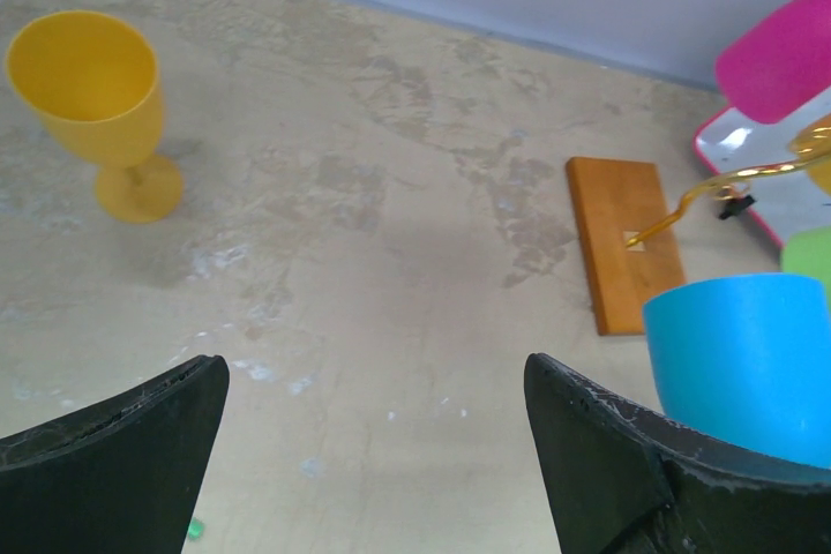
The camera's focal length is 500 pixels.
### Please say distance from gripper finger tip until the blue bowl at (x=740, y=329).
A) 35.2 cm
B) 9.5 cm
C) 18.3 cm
C

